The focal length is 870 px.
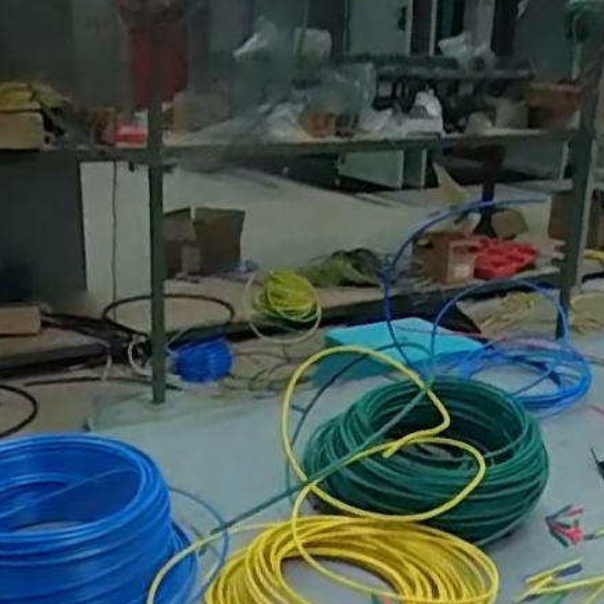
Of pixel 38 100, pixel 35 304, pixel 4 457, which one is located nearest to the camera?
pixel 4 457

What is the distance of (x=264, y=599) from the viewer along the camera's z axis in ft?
1.930

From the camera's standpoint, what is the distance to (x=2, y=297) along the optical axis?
2.508 metres

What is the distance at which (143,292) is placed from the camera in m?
2.906

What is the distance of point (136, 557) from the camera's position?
2.014ft

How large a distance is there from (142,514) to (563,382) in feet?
1.973

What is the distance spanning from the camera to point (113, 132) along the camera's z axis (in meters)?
2.694

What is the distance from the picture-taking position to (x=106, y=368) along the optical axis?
8.377ft

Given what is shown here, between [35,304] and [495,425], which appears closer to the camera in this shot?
[495,425]

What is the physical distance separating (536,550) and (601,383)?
385 millimetres

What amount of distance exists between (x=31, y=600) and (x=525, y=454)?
0.402 meters

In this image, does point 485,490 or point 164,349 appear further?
point 164,349

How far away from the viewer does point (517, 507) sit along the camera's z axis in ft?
2.304

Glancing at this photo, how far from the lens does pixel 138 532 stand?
2.026 ft

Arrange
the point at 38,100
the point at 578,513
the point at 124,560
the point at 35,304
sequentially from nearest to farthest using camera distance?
1. the point at 124,560
2. the point at 578,513
3. the point at 38,100
4. the point at 35,304

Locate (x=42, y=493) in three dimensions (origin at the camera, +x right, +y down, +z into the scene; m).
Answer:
(-0.206, 0.153, 0.693)

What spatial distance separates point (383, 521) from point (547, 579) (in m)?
0.133

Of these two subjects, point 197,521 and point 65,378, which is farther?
point 65,378

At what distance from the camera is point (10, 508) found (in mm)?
683

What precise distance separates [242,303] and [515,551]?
2326 millimetres

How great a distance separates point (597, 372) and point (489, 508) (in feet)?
1.408

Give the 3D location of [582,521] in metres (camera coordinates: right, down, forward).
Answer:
(0.245, 0.191, 0.743)

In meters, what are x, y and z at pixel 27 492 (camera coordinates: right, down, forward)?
(-0.217, 0.150, 0.688)
